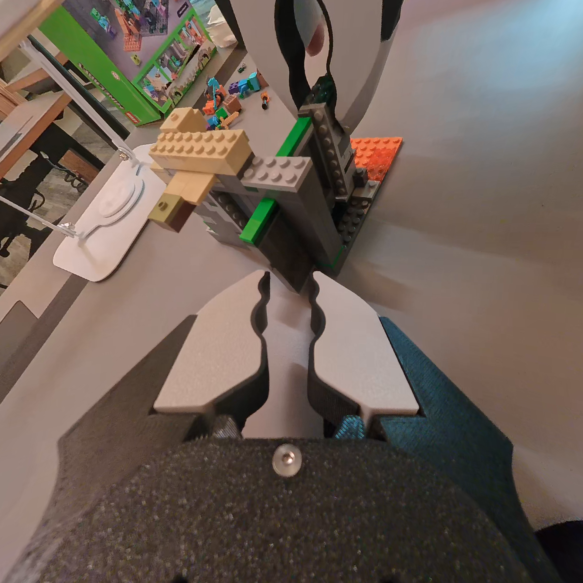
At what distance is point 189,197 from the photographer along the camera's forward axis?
0.124 meters

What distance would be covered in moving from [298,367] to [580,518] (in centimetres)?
12.8

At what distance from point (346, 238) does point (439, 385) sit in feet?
0.409

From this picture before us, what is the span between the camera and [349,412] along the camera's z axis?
2.58 inches

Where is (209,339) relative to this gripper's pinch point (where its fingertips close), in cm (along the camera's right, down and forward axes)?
(-2.6, 2.5, -6.1)

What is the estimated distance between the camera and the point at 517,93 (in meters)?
0.176

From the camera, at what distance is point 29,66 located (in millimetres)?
1281

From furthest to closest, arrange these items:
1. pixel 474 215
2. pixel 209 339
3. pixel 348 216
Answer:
pixel 348 216
pixel 474 215
pixel 209 339

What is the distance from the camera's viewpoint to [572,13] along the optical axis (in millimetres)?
187

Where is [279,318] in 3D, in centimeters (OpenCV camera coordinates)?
(-0.8, 2.0, 17.7)

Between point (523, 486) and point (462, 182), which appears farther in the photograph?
point (462, 182)

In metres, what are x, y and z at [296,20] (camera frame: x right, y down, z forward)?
(0.003, -0.139, 0.125)

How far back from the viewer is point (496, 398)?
0.115 meters

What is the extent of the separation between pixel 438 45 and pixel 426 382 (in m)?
0.319

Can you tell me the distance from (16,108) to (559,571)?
2.376 m

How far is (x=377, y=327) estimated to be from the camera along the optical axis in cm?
8.9

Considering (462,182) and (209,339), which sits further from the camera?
(462,182)

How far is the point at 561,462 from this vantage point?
100mm

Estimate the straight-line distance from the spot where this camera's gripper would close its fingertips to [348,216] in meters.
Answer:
0.077

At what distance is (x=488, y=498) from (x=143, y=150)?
1.673 ft

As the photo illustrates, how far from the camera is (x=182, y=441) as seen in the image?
2.18 inches

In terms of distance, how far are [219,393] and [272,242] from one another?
8.2cm

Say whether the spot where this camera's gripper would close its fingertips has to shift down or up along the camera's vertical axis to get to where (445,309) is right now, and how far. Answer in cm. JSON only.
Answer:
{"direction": "down", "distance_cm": 2.0}

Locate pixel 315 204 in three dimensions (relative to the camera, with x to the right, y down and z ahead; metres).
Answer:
(0.012, -0.043, 0.120)

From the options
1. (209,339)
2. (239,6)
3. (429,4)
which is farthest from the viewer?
(429,4)

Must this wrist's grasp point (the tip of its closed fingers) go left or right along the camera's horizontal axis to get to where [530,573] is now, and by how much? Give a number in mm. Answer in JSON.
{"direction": "right", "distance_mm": 40}

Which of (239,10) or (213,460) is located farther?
(239,10)
